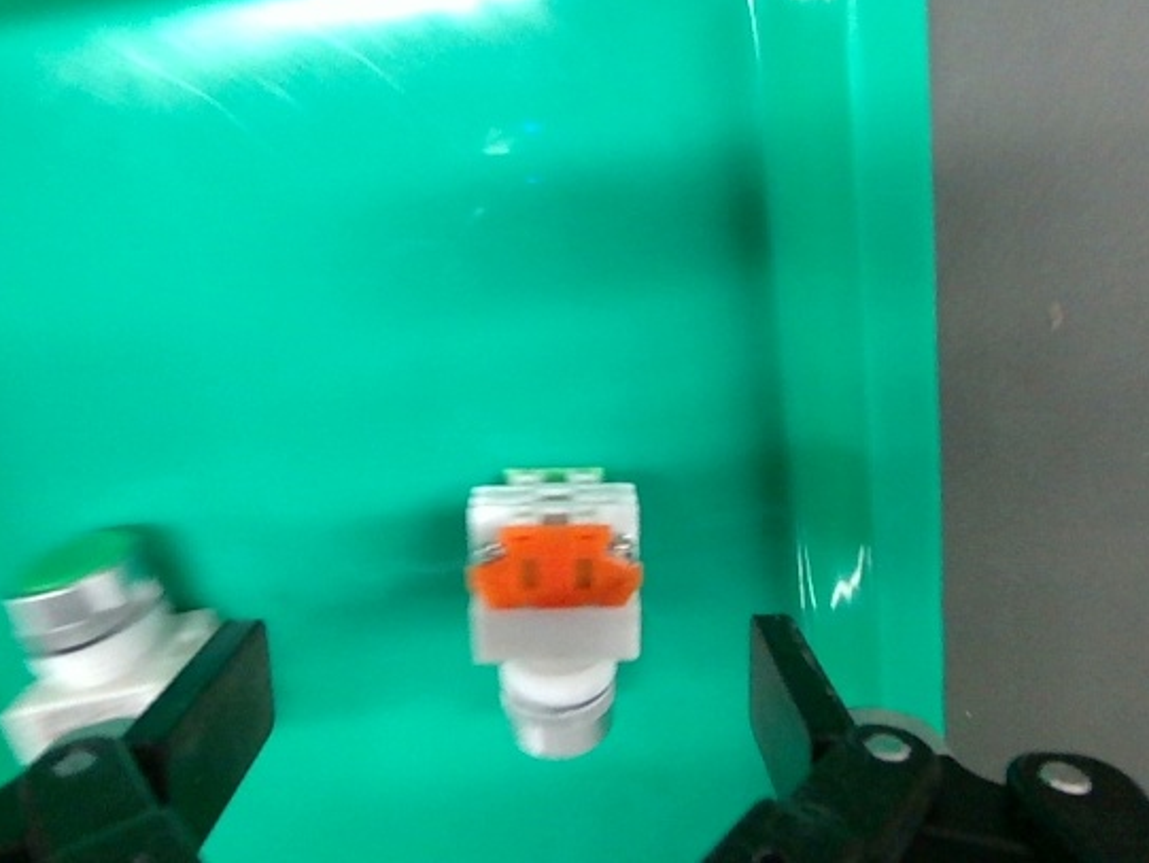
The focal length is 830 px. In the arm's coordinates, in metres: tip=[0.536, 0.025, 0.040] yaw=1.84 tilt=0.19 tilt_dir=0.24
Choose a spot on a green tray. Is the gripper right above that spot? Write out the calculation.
Green tray: pixel (334, 181)
Spot straight below the gripper: (518, 618)
Offset right in the image ≈ -0.037 m
Offset up in the image ≈ 0.094 m
Image right, in the arm's axes = (cos(yaw), sin(yaw)) = (cos(1.84), sin(1.84)) = (-0.266, 0.964)
Image up, in the arm's axes = (-sin(yaw), cos(yaw)) = (-0.964, -0.266)
Move = offset right · image right + offset up · image up = -0.037 · (-0.266, 0.964) + 0.094 · (-0.964, -0.266) = (-0.081, -0.061) m
New position = tip + move = (0.536, 0.025) + (-0.081, -0.061) = (0.455, -0.036) m
Length of the move = √((-0.081)² + (-0.061)²) = 0.101 m
Lined up (within 0.02 m)? 0.101 ≥ 0.02, so no
